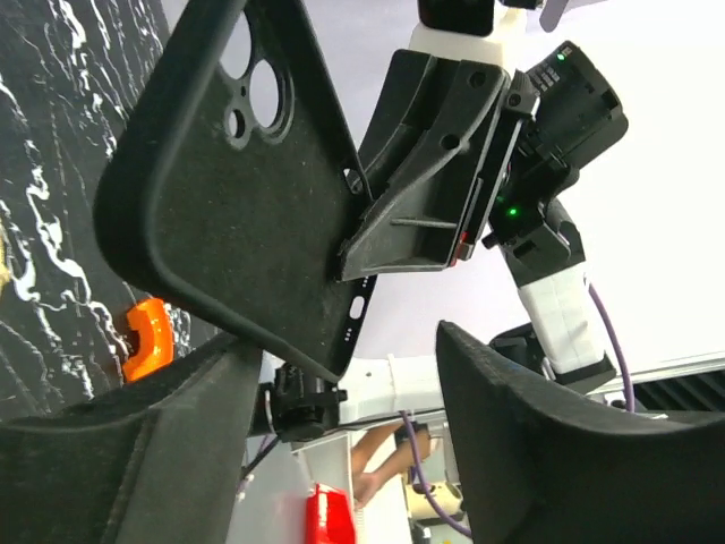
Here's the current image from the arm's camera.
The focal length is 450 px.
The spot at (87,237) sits 338 mm from the camera.
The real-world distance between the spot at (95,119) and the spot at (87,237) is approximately 113 mm.
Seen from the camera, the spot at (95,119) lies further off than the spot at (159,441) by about 306 mm.
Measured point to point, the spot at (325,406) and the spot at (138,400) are 425 mm apart.
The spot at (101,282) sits 344 mm from the camera.
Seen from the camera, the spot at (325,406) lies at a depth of 486 mm.
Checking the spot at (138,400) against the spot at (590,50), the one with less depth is the spot at (138,400).
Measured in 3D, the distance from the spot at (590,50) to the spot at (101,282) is 687 mm.
